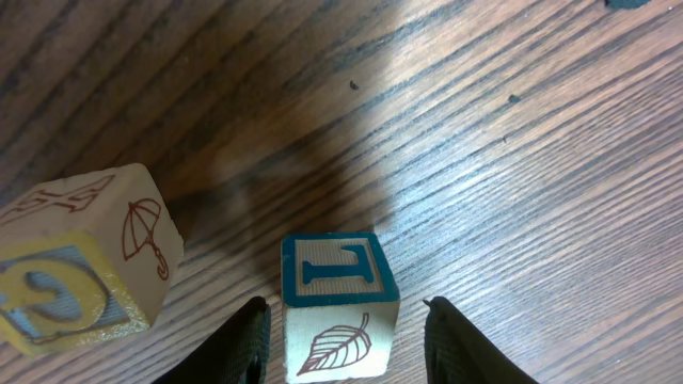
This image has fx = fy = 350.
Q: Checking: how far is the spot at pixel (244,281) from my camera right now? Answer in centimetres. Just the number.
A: 11.5
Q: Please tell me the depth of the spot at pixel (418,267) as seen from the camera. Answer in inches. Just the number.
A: 4.8
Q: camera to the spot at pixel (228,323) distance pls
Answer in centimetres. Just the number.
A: 7.6
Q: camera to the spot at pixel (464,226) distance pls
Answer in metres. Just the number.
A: 0.116
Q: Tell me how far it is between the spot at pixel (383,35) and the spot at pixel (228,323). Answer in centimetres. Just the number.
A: 7.6
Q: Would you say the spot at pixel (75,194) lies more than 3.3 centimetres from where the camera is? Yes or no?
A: Yes.
